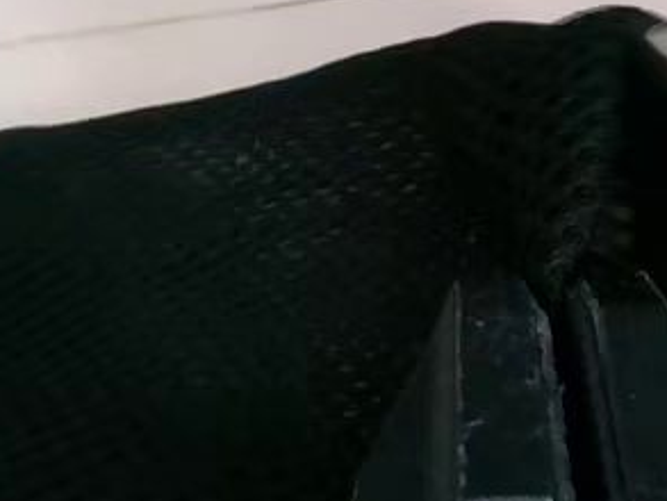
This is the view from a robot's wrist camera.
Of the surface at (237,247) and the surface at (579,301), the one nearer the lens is the surface at (579,301).
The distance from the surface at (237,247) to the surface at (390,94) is 3.1 cm.
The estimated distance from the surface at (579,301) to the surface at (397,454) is 2.5 cm.
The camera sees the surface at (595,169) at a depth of 8.9 cm.
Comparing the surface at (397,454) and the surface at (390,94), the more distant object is the surface at (390,94).
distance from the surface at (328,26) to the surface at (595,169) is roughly 21.2 cm
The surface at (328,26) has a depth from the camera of 29.0 cm.
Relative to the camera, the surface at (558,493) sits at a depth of 6.0 cm.
